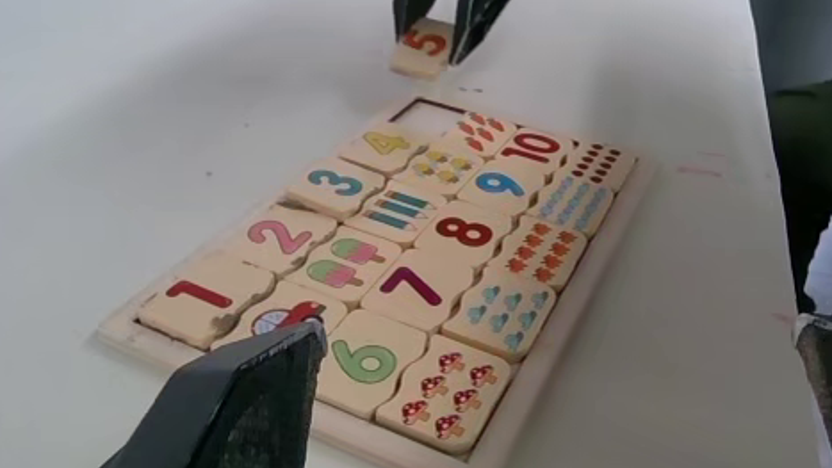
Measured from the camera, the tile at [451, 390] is 20.1 centimetres away.
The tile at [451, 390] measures 2.8 centimetres across.
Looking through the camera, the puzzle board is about 24.4 centimetres away.
